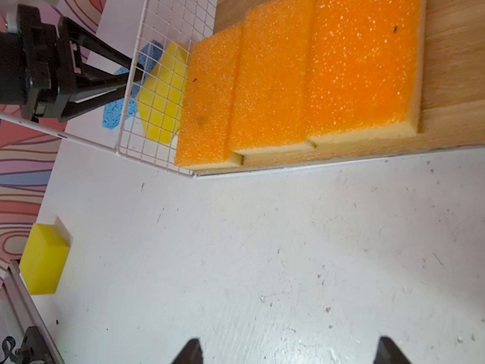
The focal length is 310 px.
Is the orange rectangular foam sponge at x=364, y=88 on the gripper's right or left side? right
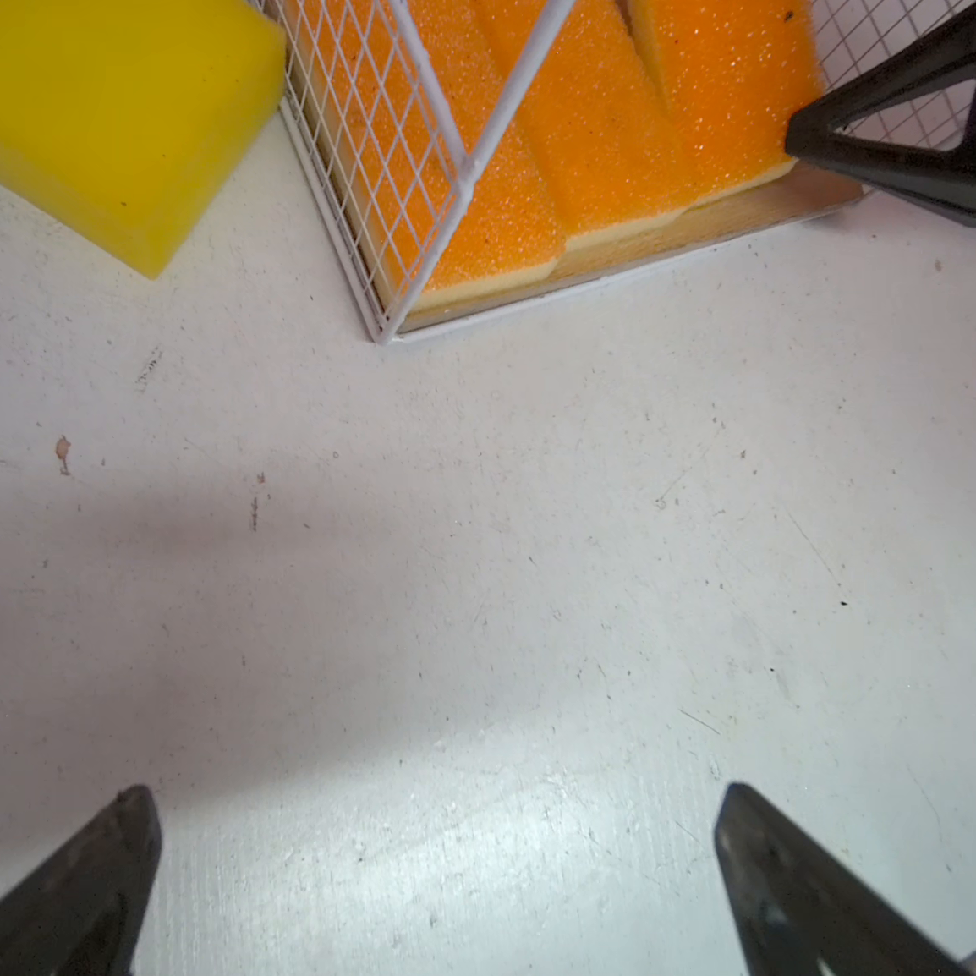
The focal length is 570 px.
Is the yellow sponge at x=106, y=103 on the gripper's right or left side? left
